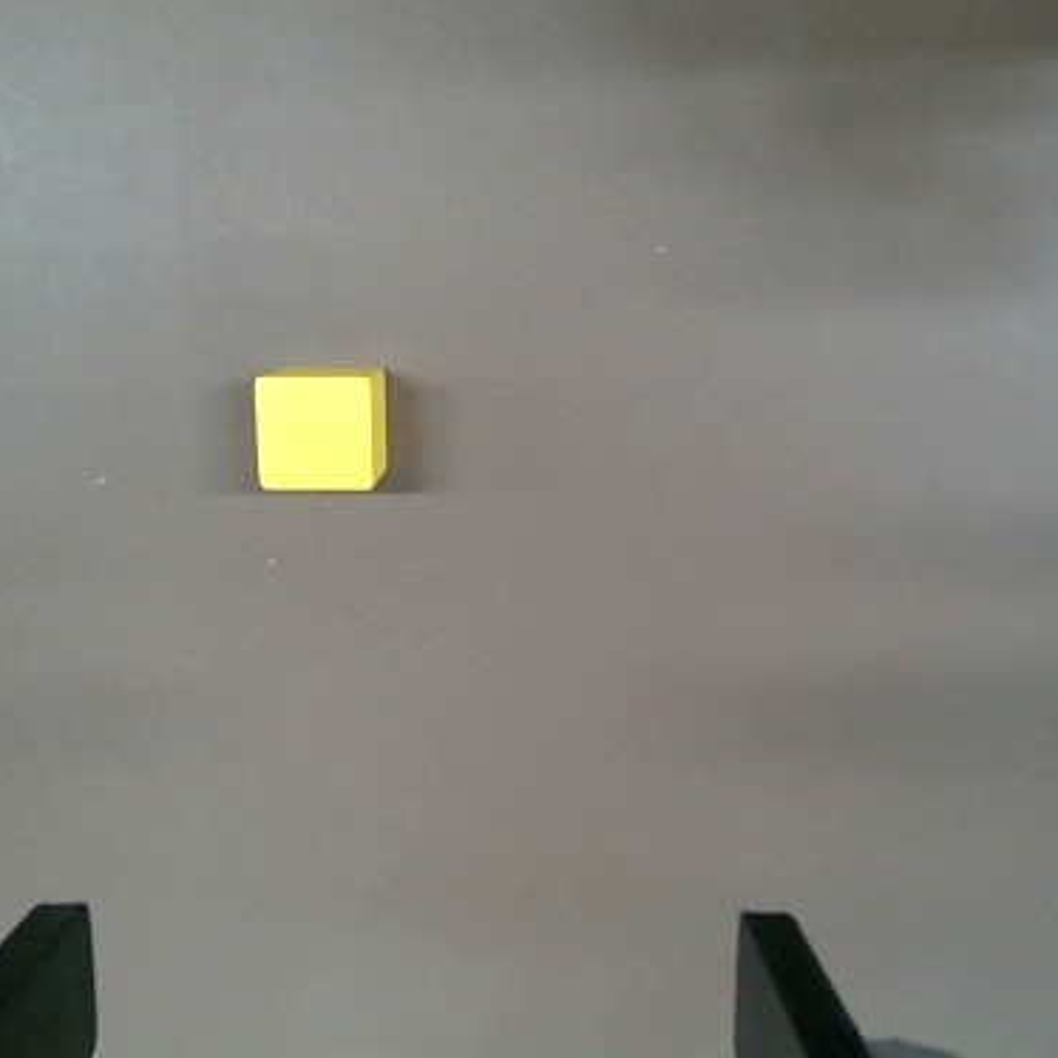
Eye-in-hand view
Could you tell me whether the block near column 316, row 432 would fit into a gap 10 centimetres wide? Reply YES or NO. YES
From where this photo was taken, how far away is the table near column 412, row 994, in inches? ~23.1 inches
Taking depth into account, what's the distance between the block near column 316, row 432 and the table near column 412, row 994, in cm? ~31.5 centimetres
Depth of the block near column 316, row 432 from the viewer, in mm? ~470 millimetres
